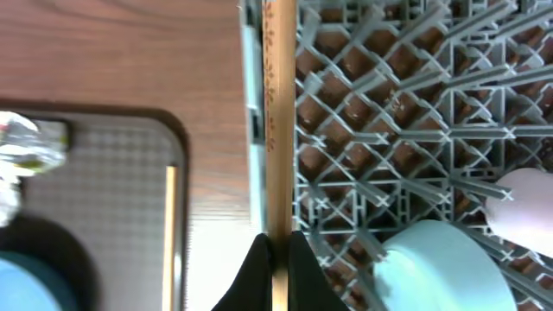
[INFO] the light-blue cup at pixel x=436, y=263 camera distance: 216 millimeters
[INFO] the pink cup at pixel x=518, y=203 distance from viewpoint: 248 millimeters
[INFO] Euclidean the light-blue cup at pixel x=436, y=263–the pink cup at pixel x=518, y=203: 106 millimeters
